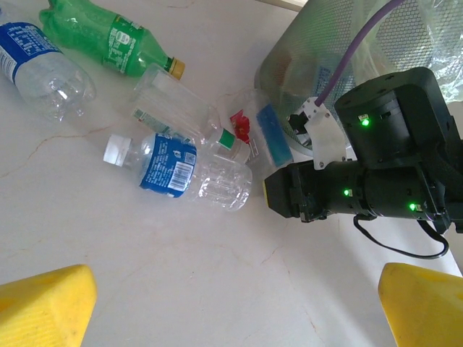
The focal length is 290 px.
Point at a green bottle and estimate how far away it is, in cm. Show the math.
Pixel: (108, 36)
Edge pixels: (102, 63), (123, 17)
Apparent size = sqrt((123 - 102)**2 + (63 - 17)**2) = 51 px
Actual size ~ 5.7 cm
Depth = focal length * actual size / apparent size = 290 * 5.7 / 51 = 32.4 cm
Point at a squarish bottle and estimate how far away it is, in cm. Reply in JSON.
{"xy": [173, 109], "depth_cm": 32.8}
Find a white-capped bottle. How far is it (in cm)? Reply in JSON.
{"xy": [181, 170], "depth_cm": 29.5}
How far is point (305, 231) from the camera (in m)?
0.425
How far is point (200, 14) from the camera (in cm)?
48.3
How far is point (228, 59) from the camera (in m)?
0.476
